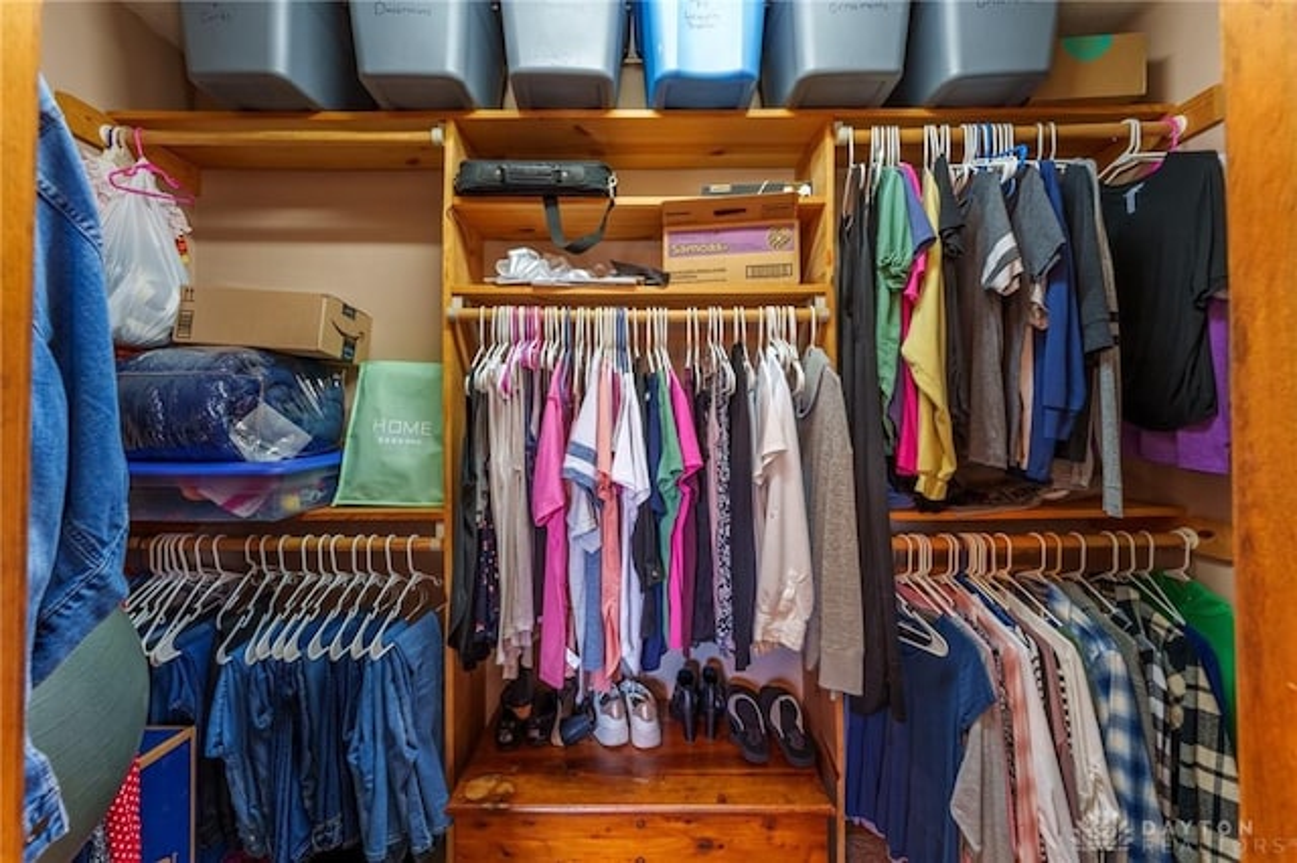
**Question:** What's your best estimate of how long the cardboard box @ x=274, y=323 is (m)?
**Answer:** It measures roughly 0.44 m.

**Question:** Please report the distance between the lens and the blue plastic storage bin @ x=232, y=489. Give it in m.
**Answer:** 1.32 m, roughly.

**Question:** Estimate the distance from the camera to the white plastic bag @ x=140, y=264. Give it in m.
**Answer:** Looks like 1.30 m.

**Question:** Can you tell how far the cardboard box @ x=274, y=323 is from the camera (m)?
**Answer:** Its depth is about 1.36 m.

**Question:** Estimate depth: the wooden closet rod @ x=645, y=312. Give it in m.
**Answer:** Depth: 1.38 m.

